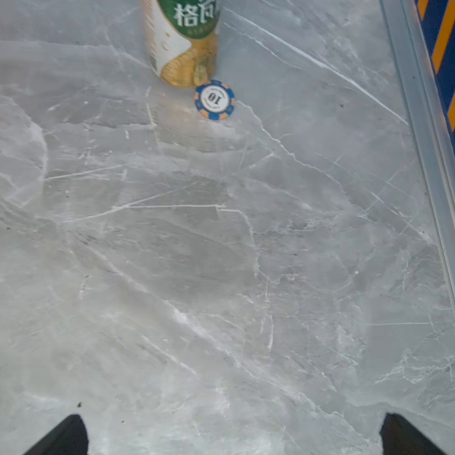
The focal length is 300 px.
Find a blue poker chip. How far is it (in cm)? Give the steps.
Pixel: (215, 95)
Endpoints: (198, 110), (232, 91)
Span in pixels = sqrt((232 - 198)^2 + (110 - 91)^2) = 39 px
True span ≈ 3.9 cm
Distance from the camera = focal length * true span / span in pixels = 300 * 3.9 / 39 = 30.0 cm
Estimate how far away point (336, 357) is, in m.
0.27
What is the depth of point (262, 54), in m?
0.32
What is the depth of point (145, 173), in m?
0.27
